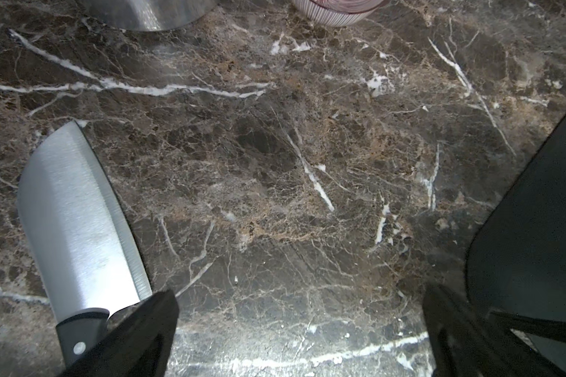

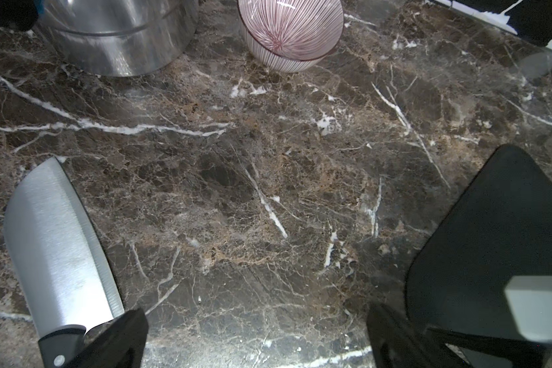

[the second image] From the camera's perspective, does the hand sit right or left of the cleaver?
Right
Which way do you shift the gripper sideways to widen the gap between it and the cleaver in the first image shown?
Right
